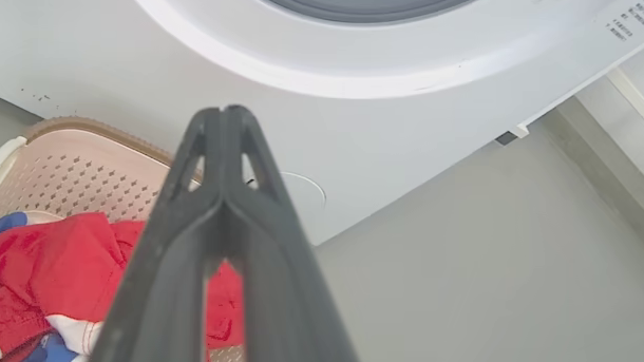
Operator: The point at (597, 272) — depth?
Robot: 1.420 m.
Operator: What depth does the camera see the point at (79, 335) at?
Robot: 0.379 m.
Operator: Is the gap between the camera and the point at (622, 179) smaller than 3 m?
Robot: Yes.
